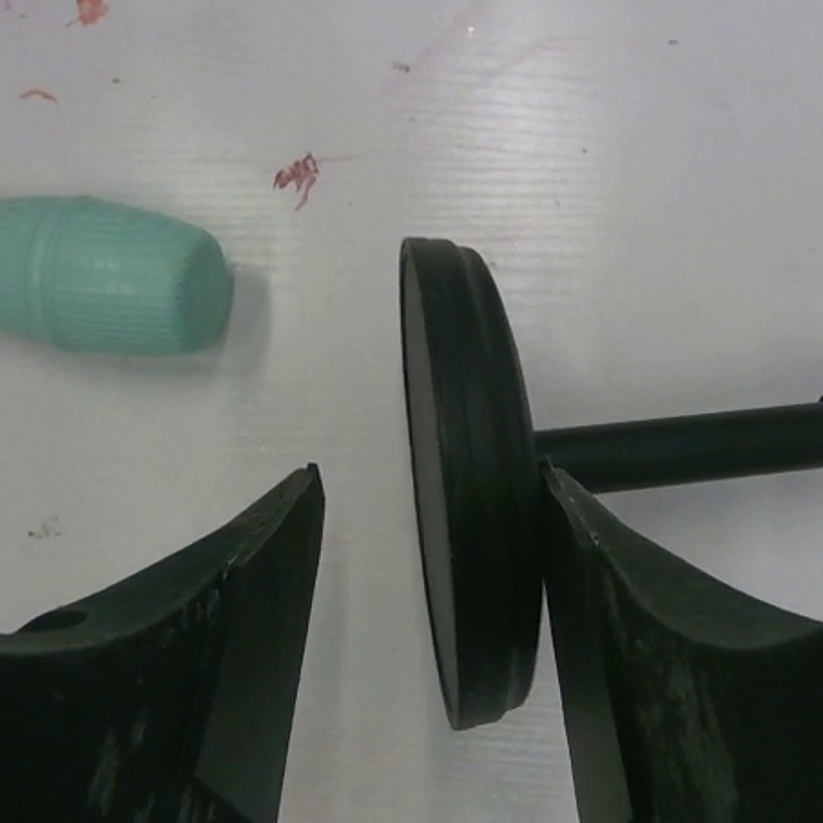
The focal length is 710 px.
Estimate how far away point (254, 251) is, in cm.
22.9
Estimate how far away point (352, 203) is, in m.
0.230
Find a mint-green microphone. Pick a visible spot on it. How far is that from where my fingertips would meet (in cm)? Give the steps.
Where the fingertips would meet: at (428, 486), depth ~ 14.9 cm
Mint-green microphone: at (84, 274), depth ~ 18.6 cm
Forward = object depth - fingertip depth = 18.6 - 14.9 = 3.7 cm
Right of the fingertips ~ -9.2 cm
Down from the fingertips ~ -5.0 cm
Total distance = sqrt(forward**2 + right**2 + down**2) = sqrt(3.7**2 + (-9.2)**2 + (-5.0)**2) = 11.1 cm
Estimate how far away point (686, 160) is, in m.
0.231
